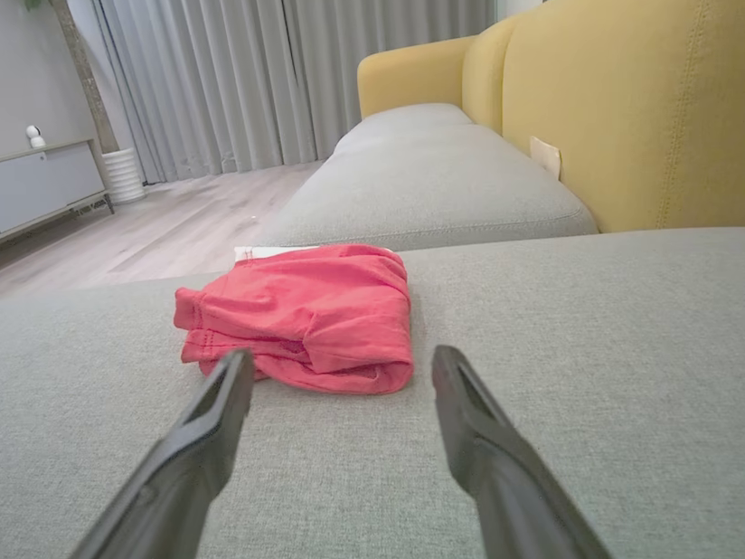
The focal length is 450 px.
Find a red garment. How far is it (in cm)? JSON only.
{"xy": [307, 322], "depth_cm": 27.0}
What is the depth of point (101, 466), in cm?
25.4
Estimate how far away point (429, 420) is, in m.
0.241
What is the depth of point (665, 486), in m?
0.190
